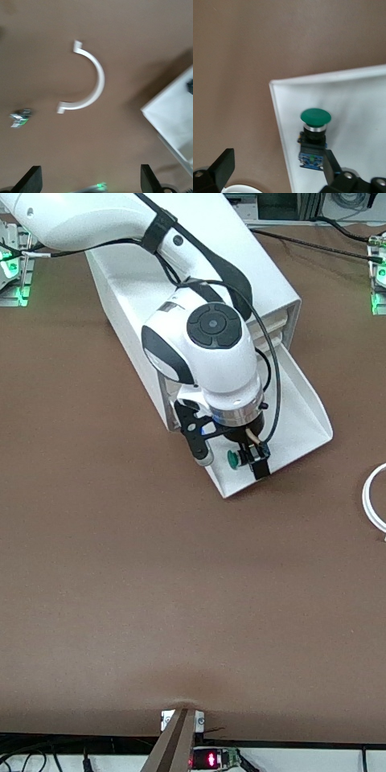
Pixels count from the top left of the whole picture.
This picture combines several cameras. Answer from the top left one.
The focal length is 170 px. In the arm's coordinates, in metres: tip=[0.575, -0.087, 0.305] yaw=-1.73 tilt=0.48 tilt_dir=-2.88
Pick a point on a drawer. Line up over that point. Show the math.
Drawer: at (183, 125)
Going straight down, the gripper lands at: (72, 70)
Error right in the picture ≈ 0.316 m
Error up in the picture ≈ -0.177 m
Picture right, in the arm's axes = (cos(yaw), sin(yaw)) = (cos(-1.73), sin(-1.73)) = (-0.159, -0.987)
Picture up, in the arm's axes = (-sin(yaw), cos(yaw)) = (0.987, -0.159)
Move = error right * picture right + error up * picture up = 0.316 * (-0.159, -0.987) + (-0.177) * (0.987, -0.159) = (-0.225, -0.284) m
New position = tip + move = (0.575, -0.087) + (-0.225, -0.284) = (0.350, -0.371) m
Distance to move = sqrt((-0.225)^2 + (-0.284)^2) = 0.362 m
Lined up to begin with (within 0.02 m)? 0.362 >= 0.02, so no
